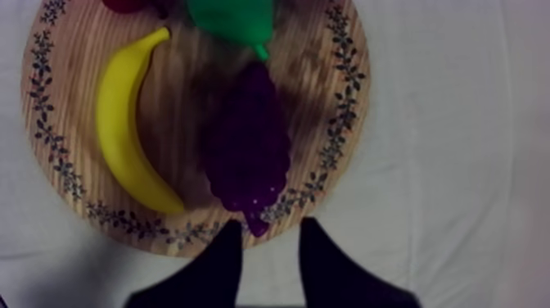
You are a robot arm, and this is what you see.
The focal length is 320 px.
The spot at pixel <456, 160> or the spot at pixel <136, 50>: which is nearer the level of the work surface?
The spot at pixel <456, 160> is lower.
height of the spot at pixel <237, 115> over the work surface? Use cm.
Its height is 3.8 cm.
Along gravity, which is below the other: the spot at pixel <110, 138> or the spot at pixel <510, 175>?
It's the spot at pixel <510, 175>.
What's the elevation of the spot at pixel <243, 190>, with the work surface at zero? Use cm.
Its height is 4.6 cm.
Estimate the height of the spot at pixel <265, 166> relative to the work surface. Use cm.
It's 4.7 cm up.
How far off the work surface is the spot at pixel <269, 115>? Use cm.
It's 3.7 cm up.
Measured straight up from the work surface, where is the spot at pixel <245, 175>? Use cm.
It's 4.7 cm up.
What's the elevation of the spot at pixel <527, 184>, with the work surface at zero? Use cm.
It's 1.6 cm up.
